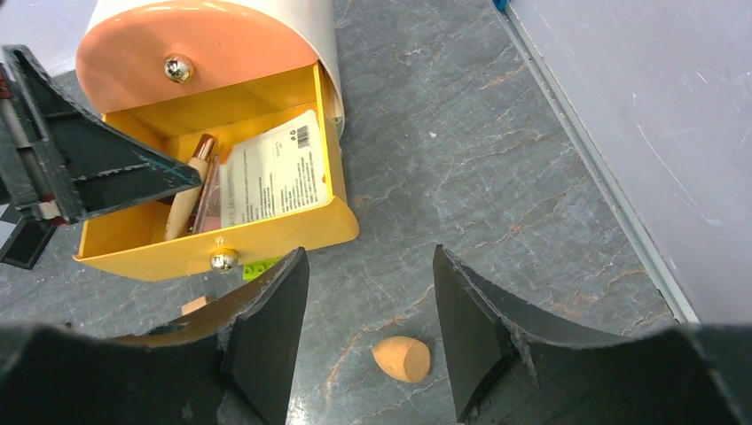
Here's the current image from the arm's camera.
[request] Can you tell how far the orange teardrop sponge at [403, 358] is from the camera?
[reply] That's 34.7cm.
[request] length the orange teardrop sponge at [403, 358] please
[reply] Around 5.7cm, longest side.
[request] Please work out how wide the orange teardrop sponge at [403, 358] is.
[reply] It measures about 3.9cm.
